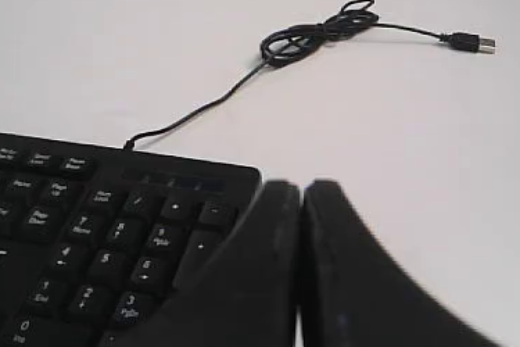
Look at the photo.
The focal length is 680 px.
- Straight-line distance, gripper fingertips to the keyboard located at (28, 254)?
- roughly 227 mm
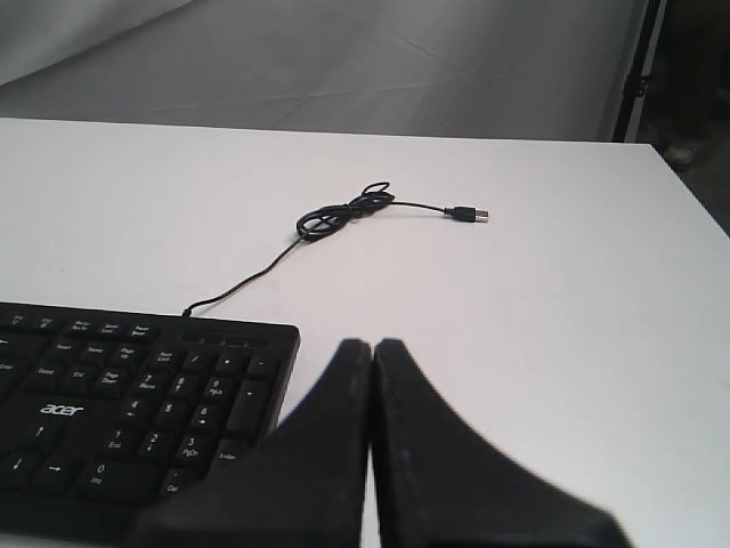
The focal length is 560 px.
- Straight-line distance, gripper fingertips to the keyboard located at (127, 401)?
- roughly 229 mm
